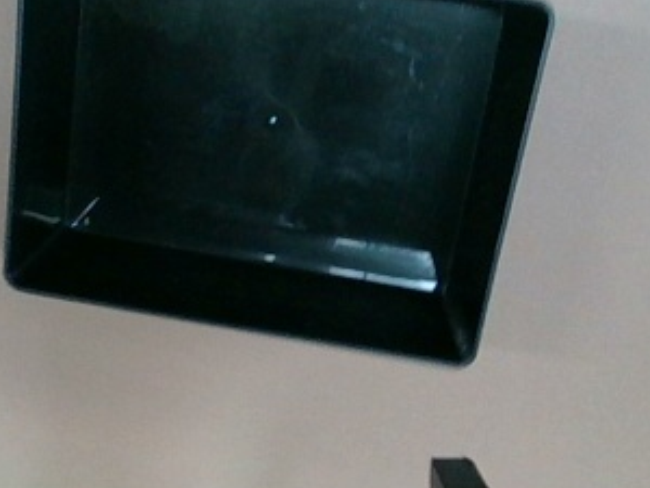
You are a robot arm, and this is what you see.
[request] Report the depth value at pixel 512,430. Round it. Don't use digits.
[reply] seventy centimetres
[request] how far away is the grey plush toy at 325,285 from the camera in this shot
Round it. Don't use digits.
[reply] not in the image
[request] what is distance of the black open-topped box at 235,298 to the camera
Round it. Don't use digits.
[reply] sixty-one centimetres
